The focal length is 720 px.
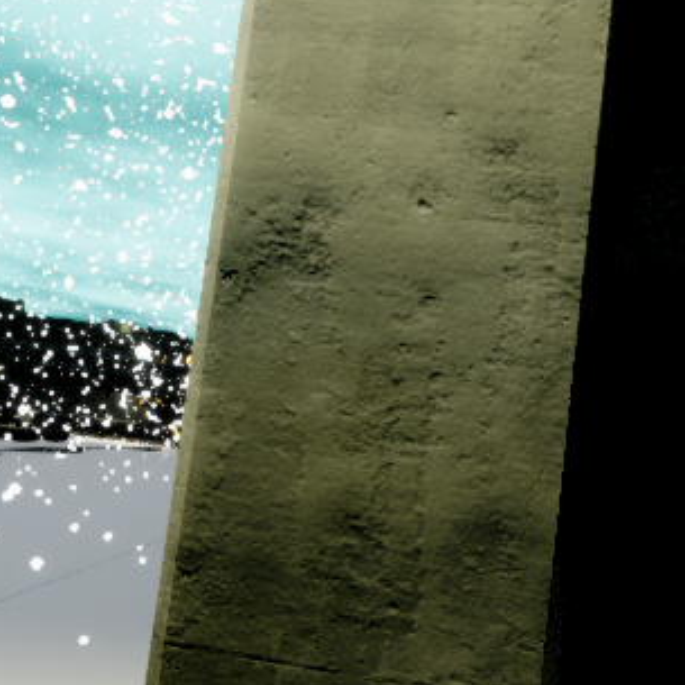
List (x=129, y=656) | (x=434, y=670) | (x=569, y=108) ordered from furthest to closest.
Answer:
(x=129, y=656), (x=569, y=108), (x=434, y=670)

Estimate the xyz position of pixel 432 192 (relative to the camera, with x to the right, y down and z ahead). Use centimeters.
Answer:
(23, -37, 181)

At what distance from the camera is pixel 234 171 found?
1.87 m

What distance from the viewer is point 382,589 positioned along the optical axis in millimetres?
1687

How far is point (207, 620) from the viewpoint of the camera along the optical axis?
172cm

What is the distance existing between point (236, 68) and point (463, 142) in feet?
2.09

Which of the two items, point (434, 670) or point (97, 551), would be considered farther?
point (97, 551)

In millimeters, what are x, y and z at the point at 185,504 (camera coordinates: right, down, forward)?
(-388, 404, 1764)

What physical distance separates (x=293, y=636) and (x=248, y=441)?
48 centimetres

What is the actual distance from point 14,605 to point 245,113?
10147 mm

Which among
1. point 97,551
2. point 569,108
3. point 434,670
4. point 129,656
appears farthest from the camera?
point 97,551

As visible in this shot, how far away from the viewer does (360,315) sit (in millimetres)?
1786

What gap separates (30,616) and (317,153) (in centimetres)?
969

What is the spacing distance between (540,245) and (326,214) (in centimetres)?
53

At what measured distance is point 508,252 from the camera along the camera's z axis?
177 cm

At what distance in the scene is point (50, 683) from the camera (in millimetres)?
7327

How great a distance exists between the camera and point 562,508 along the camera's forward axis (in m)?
1.68

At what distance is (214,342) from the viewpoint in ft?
5.95

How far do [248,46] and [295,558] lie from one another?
1.31 meters

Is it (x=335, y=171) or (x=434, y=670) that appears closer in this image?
(x=434, y=670)

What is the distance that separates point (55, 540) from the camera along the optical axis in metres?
16.3

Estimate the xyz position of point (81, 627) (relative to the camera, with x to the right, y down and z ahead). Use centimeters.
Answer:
(-344, 379, 933)

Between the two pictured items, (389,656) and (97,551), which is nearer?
(389,656)
